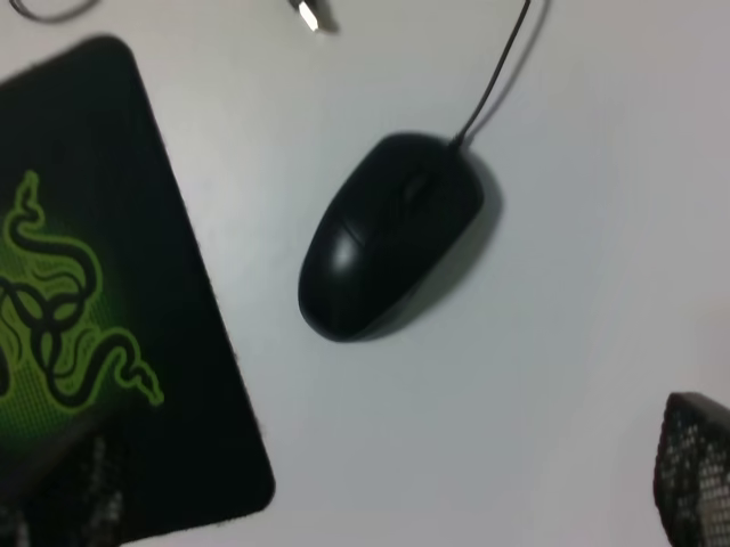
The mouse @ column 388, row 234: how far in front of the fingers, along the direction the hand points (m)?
about 0.196 m
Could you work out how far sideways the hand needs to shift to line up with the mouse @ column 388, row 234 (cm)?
right: 1.3 cm
